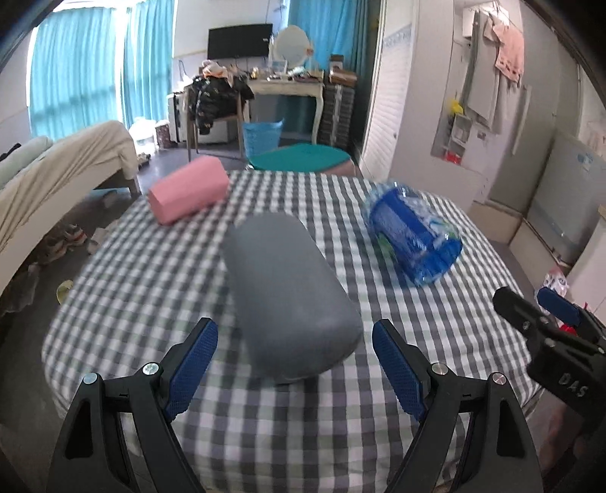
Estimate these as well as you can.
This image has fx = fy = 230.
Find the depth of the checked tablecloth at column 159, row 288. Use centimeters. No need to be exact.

Around 19 cm.

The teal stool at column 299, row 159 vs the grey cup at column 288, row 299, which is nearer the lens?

Looks like the grey cup.

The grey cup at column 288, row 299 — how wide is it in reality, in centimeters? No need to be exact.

It's about 6 cm across.

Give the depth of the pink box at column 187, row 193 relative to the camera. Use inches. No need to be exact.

I'd say 10 in.

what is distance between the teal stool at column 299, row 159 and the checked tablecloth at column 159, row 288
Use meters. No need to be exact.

roughly 0.51 m

